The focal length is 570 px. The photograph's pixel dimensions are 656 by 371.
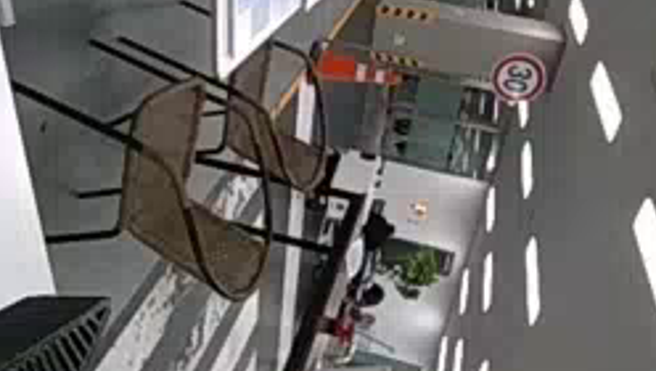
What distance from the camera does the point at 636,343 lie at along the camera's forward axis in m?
3.845

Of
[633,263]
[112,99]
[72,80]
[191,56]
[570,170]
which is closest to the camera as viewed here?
[72,80]

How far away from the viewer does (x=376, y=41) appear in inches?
329.02

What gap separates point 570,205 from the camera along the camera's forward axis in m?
5.958

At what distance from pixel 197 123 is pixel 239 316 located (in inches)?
126.12

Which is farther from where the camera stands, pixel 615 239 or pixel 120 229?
pixel 615 239

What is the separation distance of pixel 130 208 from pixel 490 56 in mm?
7371

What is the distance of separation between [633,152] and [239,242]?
12.520 feet

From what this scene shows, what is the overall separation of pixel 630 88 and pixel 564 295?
6.611 ft

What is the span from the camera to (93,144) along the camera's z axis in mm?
2063

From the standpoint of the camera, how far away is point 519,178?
28.736 ft

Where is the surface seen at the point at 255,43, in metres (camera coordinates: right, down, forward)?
(-0.173, -0.337, 1.331)

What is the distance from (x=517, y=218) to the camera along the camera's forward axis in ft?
27.136

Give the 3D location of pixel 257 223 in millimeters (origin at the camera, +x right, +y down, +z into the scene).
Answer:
(-559, 295, 4598)

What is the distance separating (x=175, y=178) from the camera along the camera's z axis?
1.383 metres

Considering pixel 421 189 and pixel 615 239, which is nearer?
pixel 615 239

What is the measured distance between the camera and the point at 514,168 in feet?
30.822

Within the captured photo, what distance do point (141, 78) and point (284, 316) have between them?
4.865 metres

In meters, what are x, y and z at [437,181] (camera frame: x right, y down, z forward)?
(2.147, -0.100, 11.305)

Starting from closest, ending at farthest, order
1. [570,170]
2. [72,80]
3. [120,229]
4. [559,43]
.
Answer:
[120,229] < [72,80] < [570,170] < [559,43]

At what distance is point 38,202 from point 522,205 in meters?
7.380

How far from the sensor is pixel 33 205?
61.6 cm

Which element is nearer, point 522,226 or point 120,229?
point 120,229
